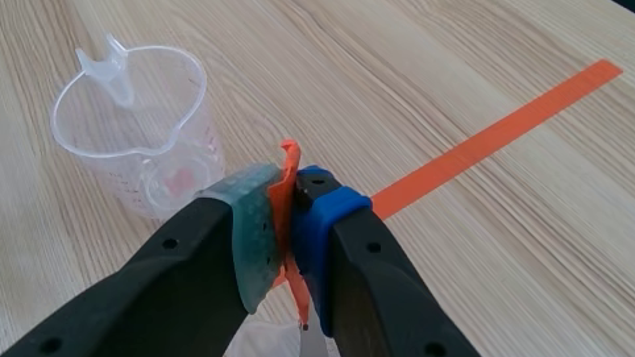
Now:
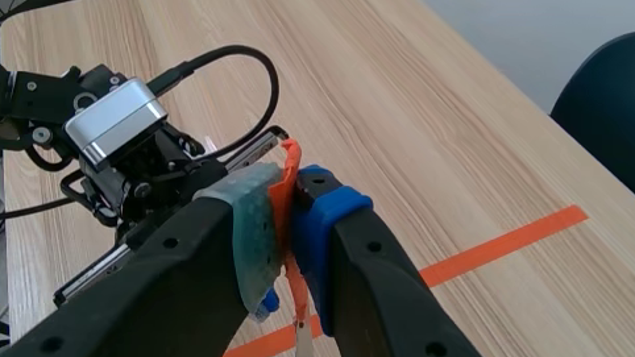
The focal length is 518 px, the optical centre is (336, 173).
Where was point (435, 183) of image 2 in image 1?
[422, 61]
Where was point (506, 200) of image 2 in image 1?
[516, 67]
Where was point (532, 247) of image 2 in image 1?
[560, 116]
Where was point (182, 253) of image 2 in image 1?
on the gripper
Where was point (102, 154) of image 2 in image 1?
out of view
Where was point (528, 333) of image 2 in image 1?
[576, 223]
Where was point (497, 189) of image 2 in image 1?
[501, 55]
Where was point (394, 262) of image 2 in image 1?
on the gripper
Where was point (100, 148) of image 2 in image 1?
out of view
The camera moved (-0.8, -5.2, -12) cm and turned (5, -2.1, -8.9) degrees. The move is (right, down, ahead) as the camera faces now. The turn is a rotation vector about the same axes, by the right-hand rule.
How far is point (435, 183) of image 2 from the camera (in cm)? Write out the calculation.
In image 1: (422, 61)
Lens distortion: small
Corrected for the turn = (422, 61) rotated by (-5, 2.1, 8.9) degrees = (453, 123)
Shift in y = 123 - 183 = -60 px
Pixels from centre = 123 - 173 = -50 px
Depth = (focal length * move down - pixels from centre * move ahead) / shift = (518 * (-5.2) - (-50) * (-12)) / (-60) = (-2693.6 - 600) / (-60) = -3293.6 / (-60) = 54.9 cm
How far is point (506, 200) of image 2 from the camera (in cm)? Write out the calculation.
In image 1: (516, 67)
Lens distortion: small
Corrected for the turn = (516, 67) rotated by (-5, 2.1, 8.9) degrees = (546, 143)
Shift in y = 143 - 200 = -57 px
Pixels from centre = 143 - 173 = -30 px
Depth = (focal length * move down - pixels from centre * move ahead) / shift = (518 * (-5.2) - (-30) * (-12)) / (-57) = (-2693.6 - 360) / (-57) = -3053.6 / (-57) = 53.6 cm
